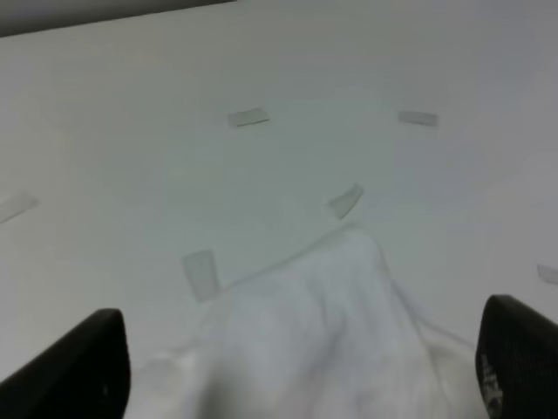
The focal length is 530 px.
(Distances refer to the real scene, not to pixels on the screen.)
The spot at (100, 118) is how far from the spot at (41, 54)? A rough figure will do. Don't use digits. Nine centimetres.
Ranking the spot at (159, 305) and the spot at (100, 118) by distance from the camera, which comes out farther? The spot at (100, 118).
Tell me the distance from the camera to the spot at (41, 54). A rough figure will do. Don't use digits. Forty-two centimetres.
